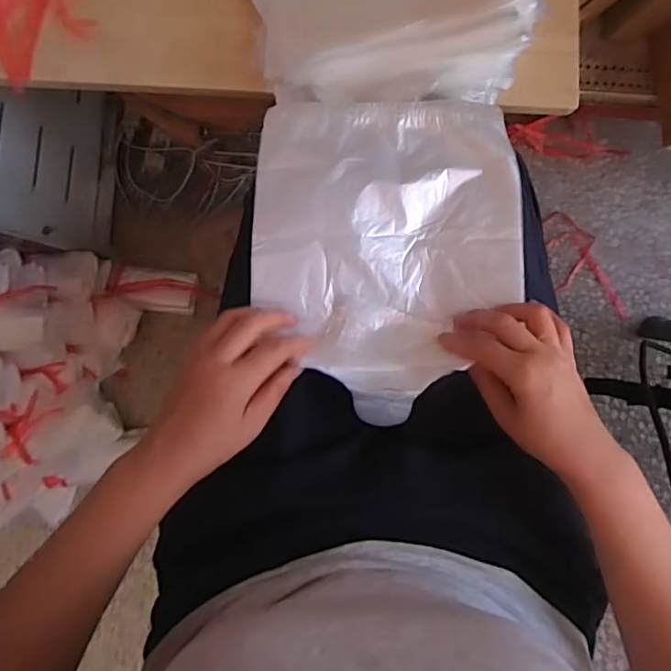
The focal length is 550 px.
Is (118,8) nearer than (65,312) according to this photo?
Yes

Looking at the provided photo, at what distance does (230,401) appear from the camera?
16.41 inches

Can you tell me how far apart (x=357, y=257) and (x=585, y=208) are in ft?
1.989

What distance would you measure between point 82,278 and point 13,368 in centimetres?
15.7

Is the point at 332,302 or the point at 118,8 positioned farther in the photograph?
the point at 118,8

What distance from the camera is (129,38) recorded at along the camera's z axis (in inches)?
22.84

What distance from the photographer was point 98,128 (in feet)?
2.996

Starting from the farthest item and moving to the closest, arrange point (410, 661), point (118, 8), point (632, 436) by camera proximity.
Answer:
point (632, 436), point (118, 8), point (410, 661)

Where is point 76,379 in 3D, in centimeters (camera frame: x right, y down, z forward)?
(-40.0, 6.1, 92.8)

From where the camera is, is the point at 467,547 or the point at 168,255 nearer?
the point at 467,547

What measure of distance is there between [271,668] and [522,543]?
26.3 cm

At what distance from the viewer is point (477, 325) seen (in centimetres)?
44.7

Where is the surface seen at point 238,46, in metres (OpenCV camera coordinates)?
(-0.103, -0.311, 0.564)

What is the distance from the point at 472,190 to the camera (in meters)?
0.464

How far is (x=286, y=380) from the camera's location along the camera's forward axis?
44.9cm

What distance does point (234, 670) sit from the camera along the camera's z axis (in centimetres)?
28.9

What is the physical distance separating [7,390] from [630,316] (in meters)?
0.965

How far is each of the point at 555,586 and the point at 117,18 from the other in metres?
0.695

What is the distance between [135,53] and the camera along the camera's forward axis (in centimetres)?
58.0

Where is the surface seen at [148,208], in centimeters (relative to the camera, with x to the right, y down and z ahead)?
(-31.9, -22.4, 96.2)

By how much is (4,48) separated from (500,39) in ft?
1.671

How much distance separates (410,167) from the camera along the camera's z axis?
47.5cm

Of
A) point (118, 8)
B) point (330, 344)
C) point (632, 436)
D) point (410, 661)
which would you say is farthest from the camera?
point (632, 436)
